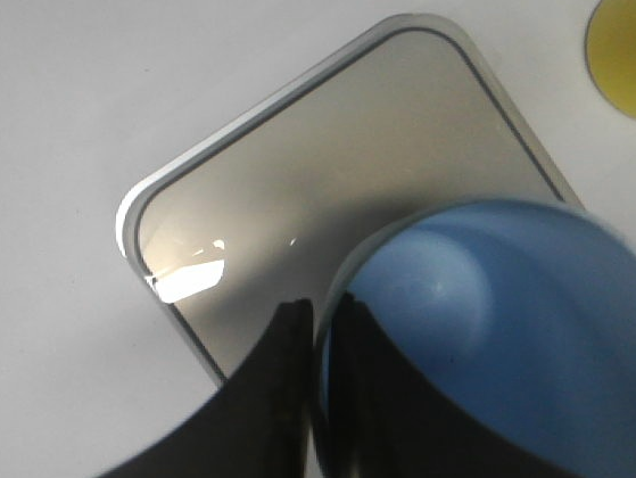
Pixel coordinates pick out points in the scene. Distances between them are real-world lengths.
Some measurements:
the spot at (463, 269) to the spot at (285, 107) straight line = 82 millimeters
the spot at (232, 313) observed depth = 189 millimeters
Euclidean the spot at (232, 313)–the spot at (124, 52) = 112 millimeters
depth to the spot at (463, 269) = 188 millimeters
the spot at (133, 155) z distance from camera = 218 millimeters
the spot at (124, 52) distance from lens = 218 millimeters
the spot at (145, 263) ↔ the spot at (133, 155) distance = 54 millimeters
